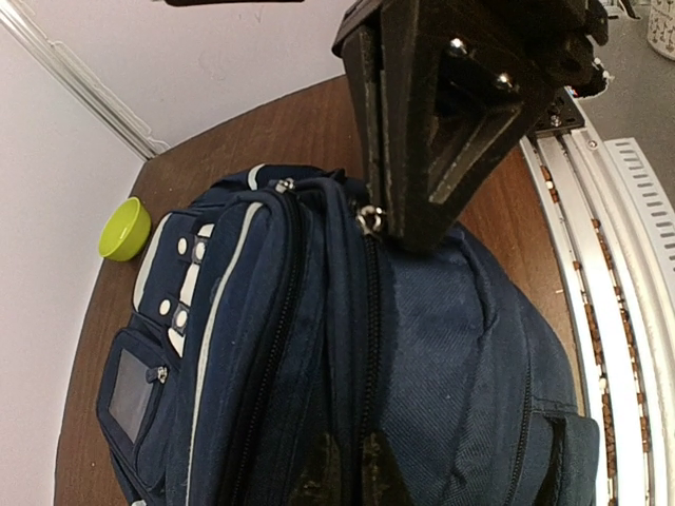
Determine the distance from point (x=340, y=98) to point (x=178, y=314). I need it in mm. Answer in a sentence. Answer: Between point (x=340, y=98) and point (x=178, y=314), the distance is 378 millimetres.
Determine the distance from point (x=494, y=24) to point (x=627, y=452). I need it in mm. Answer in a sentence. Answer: Between point (x=494, y=24) and point (x=627, y=452), the distance is 270 millimetres.
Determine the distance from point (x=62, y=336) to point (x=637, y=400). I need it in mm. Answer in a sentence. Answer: Between point (x=62, y=336) and point (x=637, y=400), the distance is 775 millimetres.
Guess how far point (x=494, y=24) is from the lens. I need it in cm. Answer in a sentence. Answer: The distance from the camera to point (x=494, y=24) is 8.6 centimetres.
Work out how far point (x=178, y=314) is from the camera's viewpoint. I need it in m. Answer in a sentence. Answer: From the viewpoint of this photo, point (x=178, y=314) is 0.289 metres away.
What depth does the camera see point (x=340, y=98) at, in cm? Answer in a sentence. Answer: The distance between the lens and point (x=340, y=98) is 48.6 centimetres.
